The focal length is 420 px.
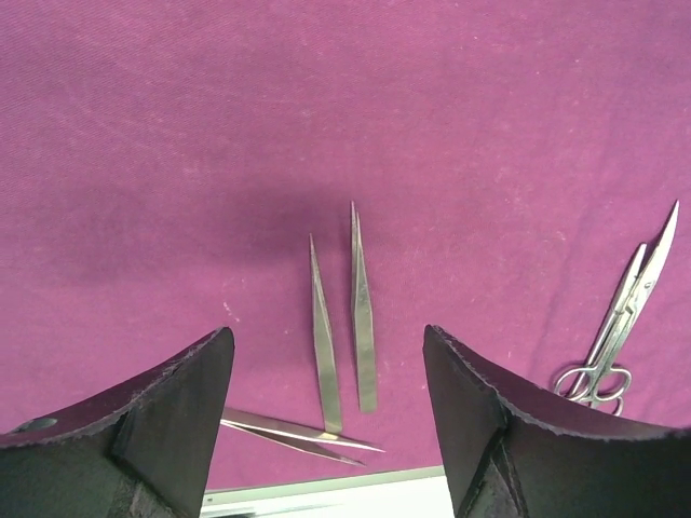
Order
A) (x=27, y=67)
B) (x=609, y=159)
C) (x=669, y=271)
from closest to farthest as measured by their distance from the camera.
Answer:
1. (x=27, y=67)
2. (x=609, y=159)
3. (x=669, y=271)

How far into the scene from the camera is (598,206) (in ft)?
0.70

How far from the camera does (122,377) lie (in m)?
0.21

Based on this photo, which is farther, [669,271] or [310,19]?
[669,271]

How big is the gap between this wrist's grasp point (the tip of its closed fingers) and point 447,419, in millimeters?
50

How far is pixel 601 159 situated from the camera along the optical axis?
0.20m

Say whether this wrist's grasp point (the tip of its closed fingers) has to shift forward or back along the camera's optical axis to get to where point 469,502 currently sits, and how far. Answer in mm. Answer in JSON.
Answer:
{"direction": "back", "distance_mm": 50}

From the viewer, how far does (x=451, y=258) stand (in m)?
0.21

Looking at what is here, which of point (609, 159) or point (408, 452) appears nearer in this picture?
point (609, 159)

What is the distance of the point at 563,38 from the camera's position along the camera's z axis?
0.17 m

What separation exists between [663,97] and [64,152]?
10.18 inches

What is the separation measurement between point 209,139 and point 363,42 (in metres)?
0.07

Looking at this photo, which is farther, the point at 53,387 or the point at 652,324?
the point at 652,324

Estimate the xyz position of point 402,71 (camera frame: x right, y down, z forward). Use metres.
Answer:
(0.020, -0.077, 0.168)

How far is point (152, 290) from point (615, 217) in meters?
0.23

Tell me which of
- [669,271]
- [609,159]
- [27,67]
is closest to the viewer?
[27,67]

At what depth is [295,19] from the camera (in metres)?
0.15

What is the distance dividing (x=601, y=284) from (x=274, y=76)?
205mm

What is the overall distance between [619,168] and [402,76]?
0.393 ft

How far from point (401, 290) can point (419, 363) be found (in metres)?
0.05

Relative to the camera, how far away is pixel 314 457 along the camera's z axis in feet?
0.85

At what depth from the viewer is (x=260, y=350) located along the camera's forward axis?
0.22 meters

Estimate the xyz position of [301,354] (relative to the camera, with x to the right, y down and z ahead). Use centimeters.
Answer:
(-2.7, 4.9, 22.3)

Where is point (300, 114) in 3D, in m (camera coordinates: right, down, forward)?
(-0.021, -0.060, 0.170)

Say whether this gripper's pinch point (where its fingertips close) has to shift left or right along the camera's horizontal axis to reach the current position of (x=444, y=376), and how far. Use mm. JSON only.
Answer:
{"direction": "right", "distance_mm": 34}

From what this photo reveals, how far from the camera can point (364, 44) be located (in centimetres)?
16.2

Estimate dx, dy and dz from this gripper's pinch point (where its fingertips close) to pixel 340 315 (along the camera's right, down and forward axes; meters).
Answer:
(0.002, 0.003, 0.068)
